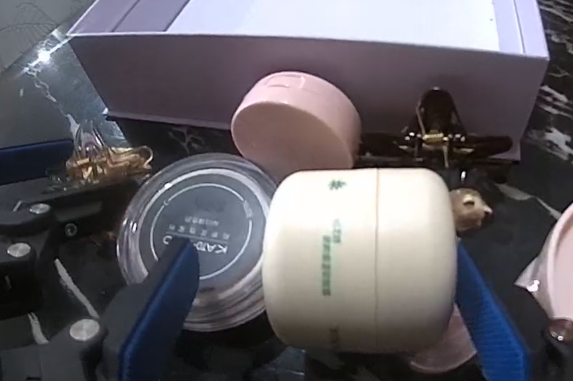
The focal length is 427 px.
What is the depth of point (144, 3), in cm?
24.3
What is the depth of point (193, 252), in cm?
11.1
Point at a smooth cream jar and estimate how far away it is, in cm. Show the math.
Pixel: (361, 268)
Opposite edges: (261, 261), (456, 261)
Apparent size = 456 - 261 = 195 px
True size ≈ 4.6 cm
Distance = focal length × true size / apparent size = 427 × 4.6 / 195 = 10.1 cm
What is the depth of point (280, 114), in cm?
15.0
